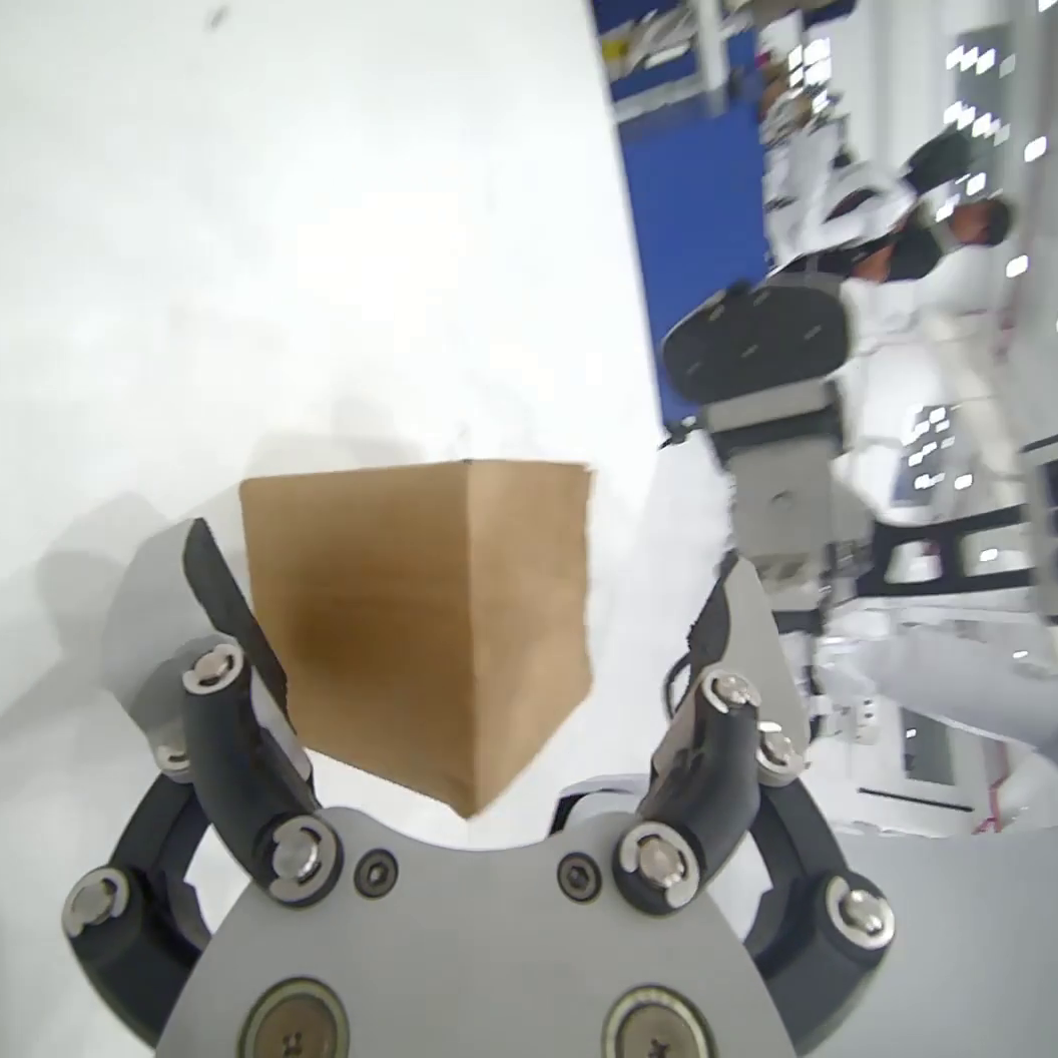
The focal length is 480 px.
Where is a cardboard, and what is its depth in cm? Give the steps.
Pixel: (421, 600)
Opposite edges: (413, 466), (441, 800)
Size in the image = √((441 - 413)² + (800 - 466)²) = 335 px
Physical size ≈ 7.8 cm
Distance from the camera = focal length · physical size / size in the image = 480 · 7.8 / 335 = 11.2 cm
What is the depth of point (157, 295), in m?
0.121
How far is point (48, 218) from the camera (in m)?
0.100
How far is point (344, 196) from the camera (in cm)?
17.2
